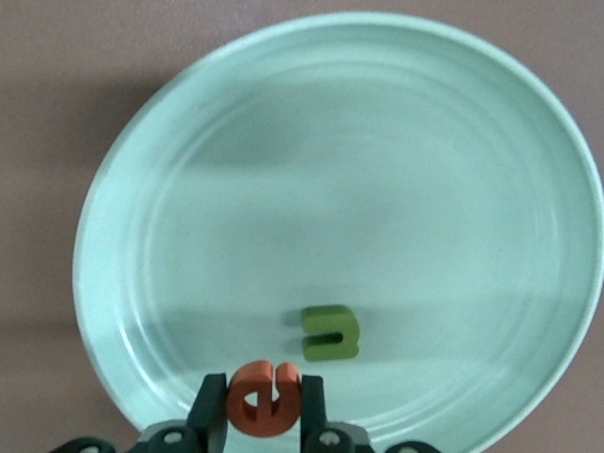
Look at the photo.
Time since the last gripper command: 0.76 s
Which is further into the scene, the spot at pixel (199, 77) or the spot at pixel (297, 107)? Format: JSON

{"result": "spot at pixel (297, 107)"}

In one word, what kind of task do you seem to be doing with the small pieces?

Sorting

i need the depth for the green plate near (390, 160)
In inches, please. A rough figure will do. Format: JSON

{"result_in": 7}

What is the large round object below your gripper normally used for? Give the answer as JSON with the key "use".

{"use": "serving or holding food"}

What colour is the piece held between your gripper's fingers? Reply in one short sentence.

It is orange.

The spot at pixel (6, 246) or the spot at pixel (1, 17), farther from camera? Format: JSON

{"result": "spot at pixel (6, 246)"}

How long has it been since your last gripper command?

0.76 s

